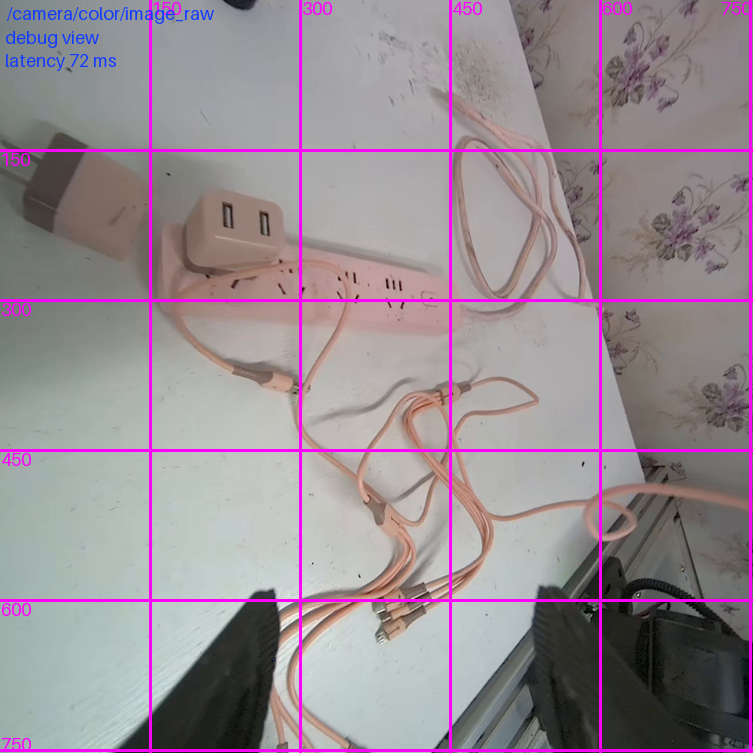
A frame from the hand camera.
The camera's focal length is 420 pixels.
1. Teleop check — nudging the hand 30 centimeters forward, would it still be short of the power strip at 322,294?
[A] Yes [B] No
B
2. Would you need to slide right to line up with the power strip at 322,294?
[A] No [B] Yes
A
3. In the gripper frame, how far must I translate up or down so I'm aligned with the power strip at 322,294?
up 0.3 centimeters
